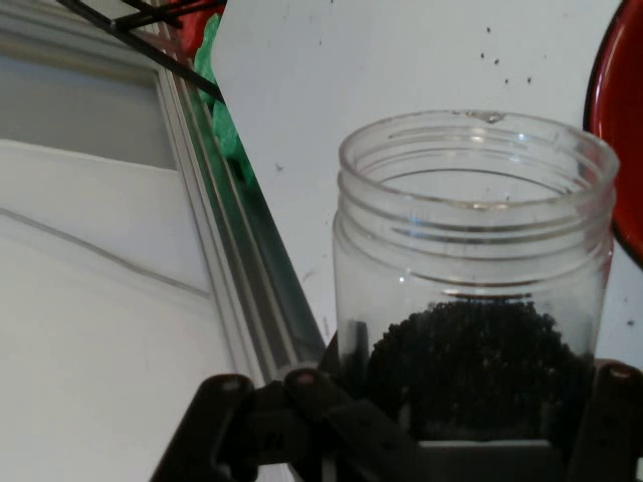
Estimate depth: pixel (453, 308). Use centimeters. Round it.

12

